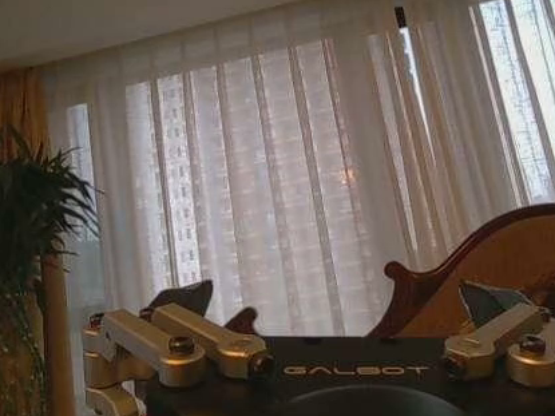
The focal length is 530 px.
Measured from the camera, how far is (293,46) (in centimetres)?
265.9

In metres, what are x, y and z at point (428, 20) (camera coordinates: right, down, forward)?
(0.763, -0.946, 2.531)

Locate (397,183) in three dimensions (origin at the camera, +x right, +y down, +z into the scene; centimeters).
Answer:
(57.7, -11.6, 246.4)

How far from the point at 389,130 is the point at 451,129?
294 mm

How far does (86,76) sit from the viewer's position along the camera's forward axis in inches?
115.71

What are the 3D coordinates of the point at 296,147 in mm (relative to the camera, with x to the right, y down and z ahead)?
(97, -302, 2596)

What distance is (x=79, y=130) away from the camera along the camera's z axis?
2918mm

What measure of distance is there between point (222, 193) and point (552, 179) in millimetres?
1575

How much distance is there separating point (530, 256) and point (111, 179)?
6.849 feet

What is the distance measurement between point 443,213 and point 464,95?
590mm

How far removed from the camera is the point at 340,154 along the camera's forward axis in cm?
254.2

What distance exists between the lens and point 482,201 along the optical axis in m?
2.384

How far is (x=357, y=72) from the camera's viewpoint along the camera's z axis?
2570 mm

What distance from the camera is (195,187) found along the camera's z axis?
8.861ft

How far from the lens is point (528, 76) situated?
238.3 cm

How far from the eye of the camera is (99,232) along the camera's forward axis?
2.820 metres

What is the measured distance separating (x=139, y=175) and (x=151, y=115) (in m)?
0.328

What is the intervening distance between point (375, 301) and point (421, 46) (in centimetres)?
127.6
